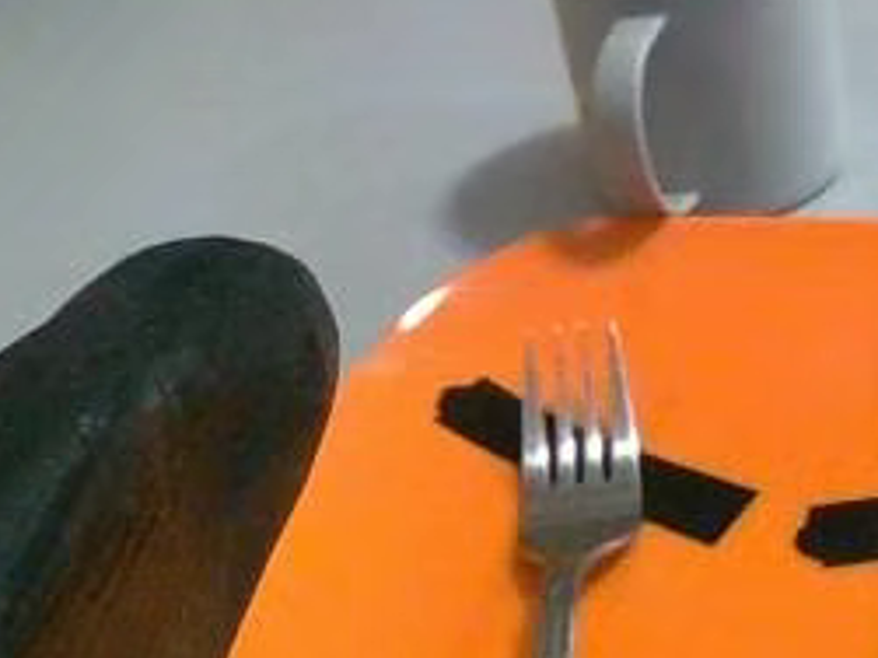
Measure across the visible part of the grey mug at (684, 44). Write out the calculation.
True size ≈ 7.5 cm
Edge pixels: (564, 53), (832, 35)
Size in pixels = √((832 − 564)² + (53 − 35)²) = 269 px
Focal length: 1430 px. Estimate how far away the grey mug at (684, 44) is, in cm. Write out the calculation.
Distance = focal length × true size / size in pixels = 1430 × 7.5 / 269 = 39.9 cm
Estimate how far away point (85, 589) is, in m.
0.066
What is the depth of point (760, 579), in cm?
27.1
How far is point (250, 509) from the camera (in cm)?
8.8
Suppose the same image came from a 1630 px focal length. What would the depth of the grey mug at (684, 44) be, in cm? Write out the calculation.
Distance = focal length × true size / size in pixels = 1630 × 7.5 / 269 = 45.4 cm
